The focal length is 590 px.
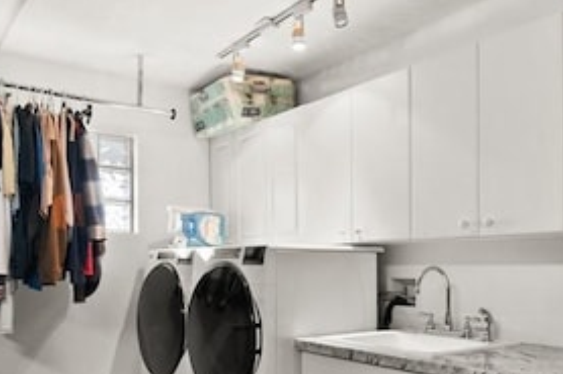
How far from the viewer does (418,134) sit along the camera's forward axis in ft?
8.71

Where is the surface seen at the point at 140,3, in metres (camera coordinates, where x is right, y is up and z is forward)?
(-0.65, 0.84, 2.98)

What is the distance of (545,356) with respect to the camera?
82.1 inches

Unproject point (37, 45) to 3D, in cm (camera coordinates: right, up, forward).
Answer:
(-135, 76, 356)

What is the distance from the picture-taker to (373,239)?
112 inches

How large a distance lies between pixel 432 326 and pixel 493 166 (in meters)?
0.92

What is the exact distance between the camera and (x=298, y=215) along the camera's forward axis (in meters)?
3.36

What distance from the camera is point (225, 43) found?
3.44 metres

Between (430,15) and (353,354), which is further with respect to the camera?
(430,15)

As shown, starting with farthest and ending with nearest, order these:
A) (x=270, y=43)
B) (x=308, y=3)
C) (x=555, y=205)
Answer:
(x=270, y=43) > (x=308, y=3) > (x=555, y=205)

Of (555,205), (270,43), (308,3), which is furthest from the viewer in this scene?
(270,43)

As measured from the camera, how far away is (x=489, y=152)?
235 centimetres

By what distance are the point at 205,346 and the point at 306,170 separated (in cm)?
111

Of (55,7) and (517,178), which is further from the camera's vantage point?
(55,7)

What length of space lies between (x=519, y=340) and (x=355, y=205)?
102 cm

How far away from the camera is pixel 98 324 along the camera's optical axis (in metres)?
3.67

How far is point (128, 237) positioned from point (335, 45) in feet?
5.77

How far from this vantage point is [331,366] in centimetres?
243

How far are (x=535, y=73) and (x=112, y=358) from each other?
291 cm

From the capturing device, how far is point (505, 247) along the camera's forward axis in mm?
2595

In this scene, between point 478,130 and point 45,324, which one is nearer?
point 478,130

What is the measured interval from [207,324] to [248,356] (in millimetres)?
378

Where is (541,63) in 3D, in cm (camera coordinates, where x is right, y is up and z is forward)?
(97, 45, 220)
